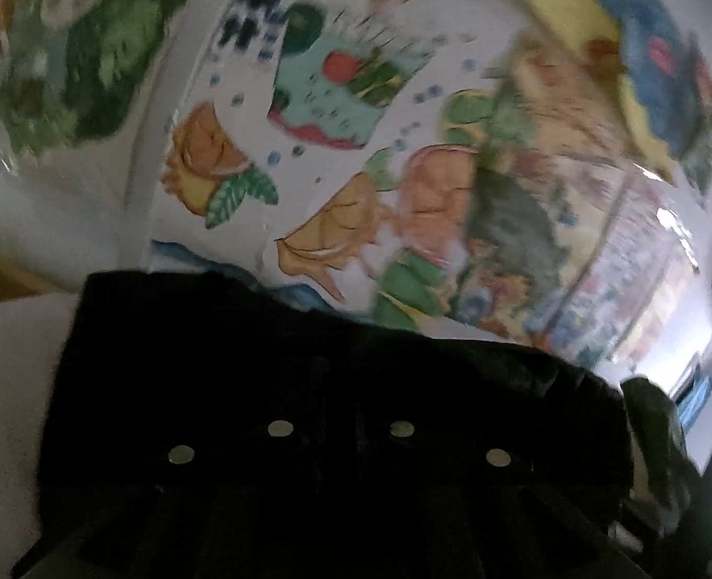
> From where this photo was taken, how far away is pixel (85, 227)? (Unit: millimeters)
254 millimeters
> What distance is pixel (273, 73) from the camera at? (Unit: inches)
8.7 inches
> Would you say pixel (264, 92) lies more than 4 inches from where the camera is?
Yes
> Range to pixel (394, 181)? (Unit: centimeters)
29.2 centimeters
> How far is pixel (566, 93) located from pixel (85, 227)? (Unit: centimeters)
56.7 centimeters
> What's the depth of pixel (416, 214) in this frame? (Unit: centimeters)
31.4 centimeters
